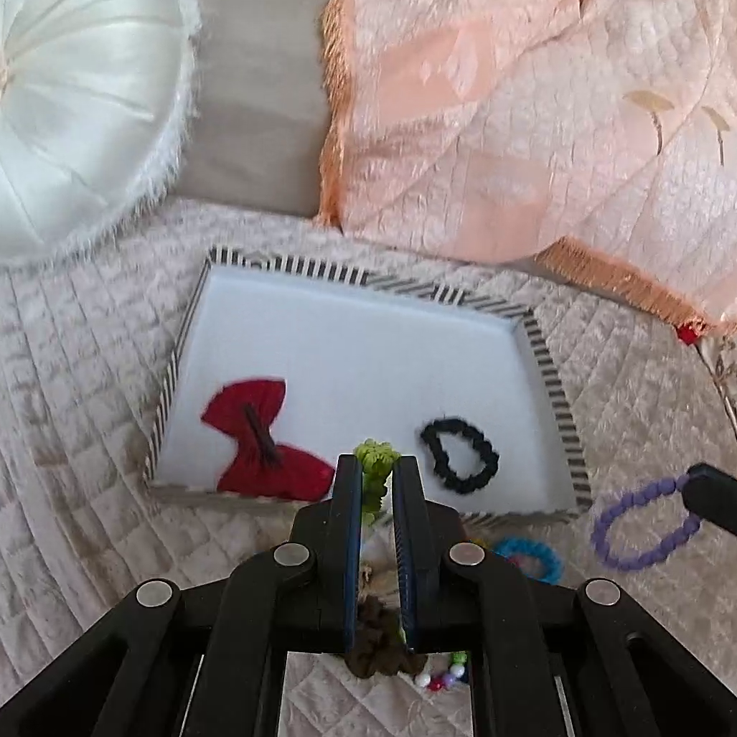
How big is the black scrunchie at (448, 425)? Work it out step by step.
Real span: about 6.6 cm
Opposite edges: (435, 420), (483, 487)
Span in the image = sqrt((483 - 435)^2 + (487 - 420)^2) = 82 px
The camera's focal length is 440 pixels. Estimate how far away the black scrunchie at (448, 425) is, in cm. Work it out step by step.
Depth = focal length * real span / span in the image = 440 * 6.6 / 82 = 35.4 cm
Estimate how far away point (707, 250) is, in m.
0.53
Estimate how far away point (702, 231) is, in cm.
51.1
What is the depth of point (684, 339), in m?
0.66
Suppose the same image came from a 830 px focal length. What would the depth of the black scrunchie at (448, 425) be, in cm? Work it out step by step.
Depth = focal length * real span / span in the image = 830 * 6.6 / 82 = 66.8 cm
